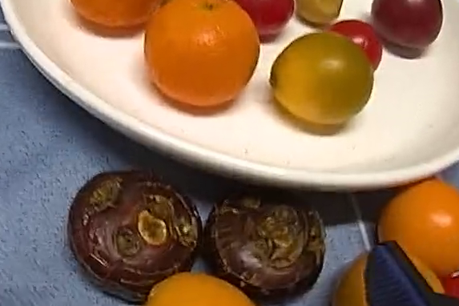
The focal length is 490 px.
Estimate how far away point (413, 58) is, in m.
0.25
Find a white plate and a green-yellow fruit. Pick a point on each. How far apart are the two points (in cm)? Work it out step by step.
White plate: at (433, 105), depth ~ 21.8 cm
Green-yellow fruit: at (323, 76), depth ~ 18.0 cm
Offset in the image plane ~ 7.2 cm
Depth offset = 21.8 - 18.0 = 3.8 cm
Distance = sqrt(offset in the image plane**2 + depth offset**2) = sqrt(7.2**2 + 3.8**2) = 8.1 cm
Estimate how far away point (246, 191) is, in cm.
16.4
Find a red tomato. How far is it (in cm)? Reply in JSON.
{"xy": [376, 44], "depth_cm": 21.1}
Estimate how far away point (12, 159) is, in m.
0.17
